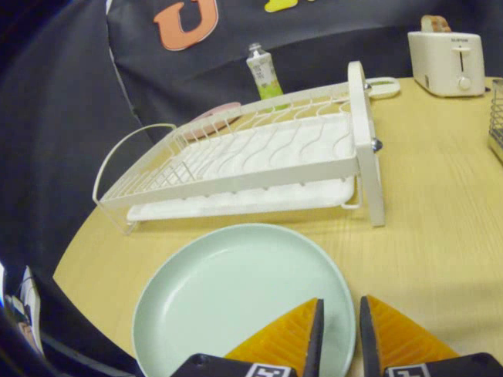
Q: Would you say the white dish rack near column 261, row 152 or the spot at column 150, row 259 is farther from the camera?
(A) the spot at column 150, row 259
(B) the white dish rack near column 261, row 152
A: (B)
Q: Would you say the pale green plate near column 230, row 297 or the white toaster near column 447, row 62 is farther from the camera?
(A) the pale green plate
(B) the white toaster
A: (B)
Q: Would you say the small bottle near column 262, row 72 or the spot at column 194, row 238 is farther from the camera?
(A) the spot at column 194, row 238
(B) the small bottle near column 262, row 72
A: (B)
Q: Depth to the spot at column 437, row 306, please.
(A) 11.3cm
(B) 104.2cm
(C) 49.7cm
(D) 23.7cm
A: (A)
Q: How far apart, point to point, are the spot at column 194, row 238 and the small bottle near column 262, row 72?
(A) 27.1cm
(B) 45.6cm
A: (B)
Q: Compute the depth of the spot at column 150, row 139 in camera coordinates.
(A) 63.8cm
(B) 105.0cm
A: (B)
